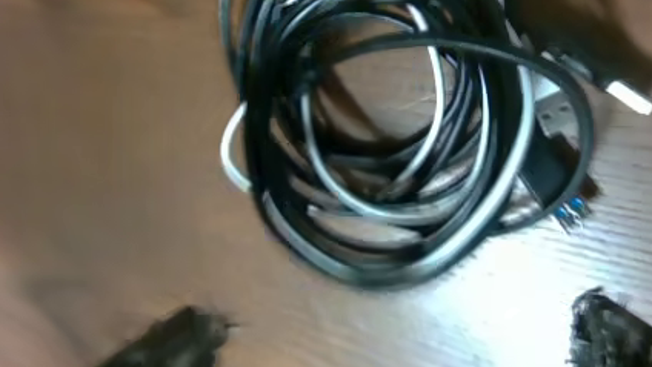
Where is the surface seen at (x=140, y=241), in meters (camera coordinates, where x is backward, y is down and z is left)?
(-0.307, 0.034, 0.107)

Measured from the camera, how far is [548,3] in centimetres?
14.7

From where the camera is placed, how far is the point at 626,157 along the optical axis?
0.495 ft

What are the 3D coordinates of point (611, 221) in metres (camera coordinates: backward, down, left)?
(-0.161, 0.013, -0.098)

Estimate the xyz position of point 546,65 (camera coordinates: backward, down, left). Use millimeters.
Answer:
(-124, -31, -58)

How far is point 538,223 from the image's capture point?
17.4 centimetres

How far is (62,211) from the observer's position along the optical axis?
0.339 metres

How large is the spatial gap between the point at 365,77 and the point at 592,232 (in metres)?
0.100

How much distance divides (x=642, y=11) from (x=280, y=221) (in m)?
0.139

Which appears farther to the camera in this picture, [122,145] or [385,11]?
[122,145]

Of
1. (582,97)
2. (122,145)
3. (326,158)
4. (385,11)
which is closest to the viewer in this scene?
(582,97)

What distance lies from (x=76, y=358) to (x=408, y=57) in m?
0.366

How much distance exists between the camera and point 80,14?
0.859ft

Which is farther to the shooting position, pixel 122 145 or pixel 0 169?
pixel 0 169

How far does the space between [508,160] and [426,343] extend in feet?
0.363

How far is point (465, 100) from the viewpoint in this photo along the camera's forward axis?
157mm

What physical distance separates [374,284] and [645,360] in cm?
11.4

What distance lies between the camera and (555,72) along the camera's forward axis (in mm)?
124

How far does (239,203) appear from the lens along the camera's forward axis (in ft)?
0.827

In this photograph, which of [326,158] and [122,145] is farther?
[122,145]

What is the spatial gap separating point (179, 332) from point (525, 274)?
0.458 feet

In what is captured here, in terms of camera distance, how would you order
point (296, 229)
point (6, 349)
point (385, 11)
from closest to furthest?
point (385, 11) < point (296, 229) < point (6, 349)

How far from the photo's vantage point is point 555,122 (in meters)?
0.159
